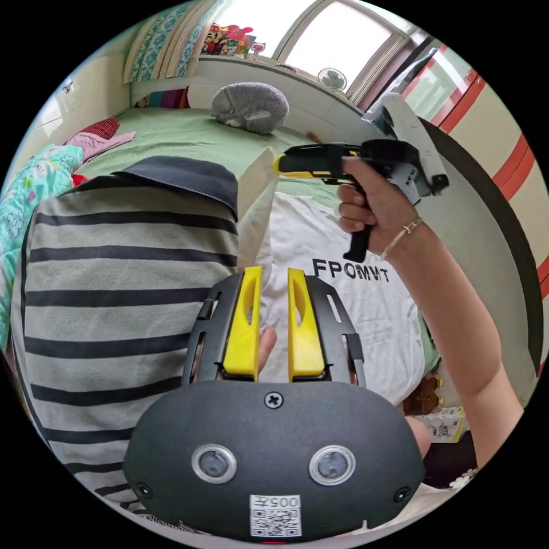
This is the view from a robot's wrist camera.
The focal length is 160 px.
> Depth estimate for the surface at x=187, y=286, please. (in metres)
0.120 metres
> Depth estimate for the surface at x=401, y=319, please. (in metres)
0.377 metres
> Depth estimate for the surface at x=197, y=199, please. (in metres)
0.129 metres
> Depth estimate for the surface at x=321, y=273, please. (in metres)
0.343 metres
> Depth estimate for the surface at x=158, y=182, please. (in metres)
0.101 metres
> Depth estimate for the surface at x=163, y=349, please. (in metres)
0.094 metres
